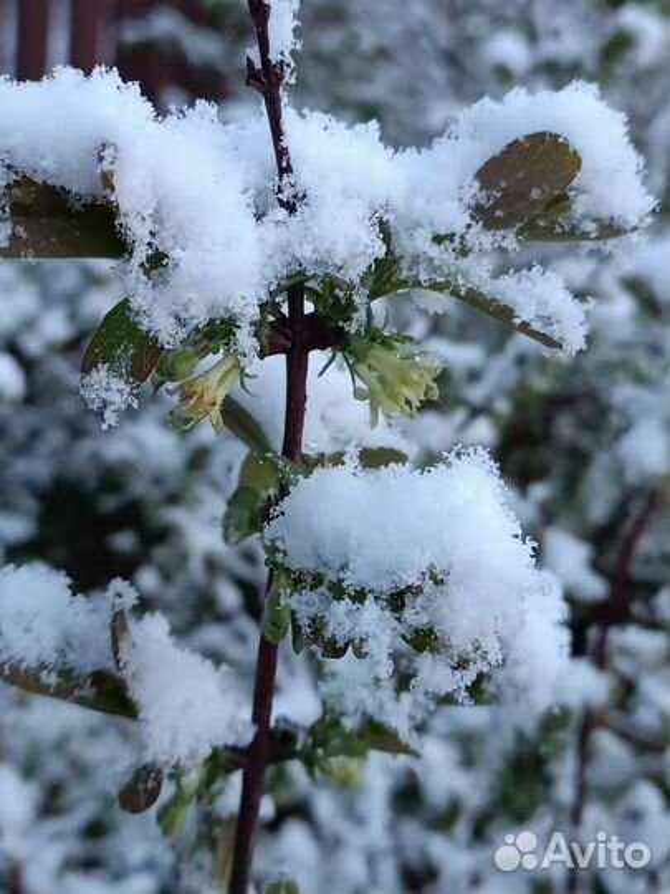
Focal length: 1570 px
Going straight from the green leaf near 500,313 to the small bud near 391,374 covers 0.9 in.
Relative to the camera, pixel 556,219 sits at a depth of 10.6 in.
The distance from the camera to the small bud near 391,374 comes out to 10.2 in.
Along the camera's viewing axis, the green leaf near 500,313 is 10.4 in out.
The green foliage near 525,181 has a depth from the camera of 10.1 in.
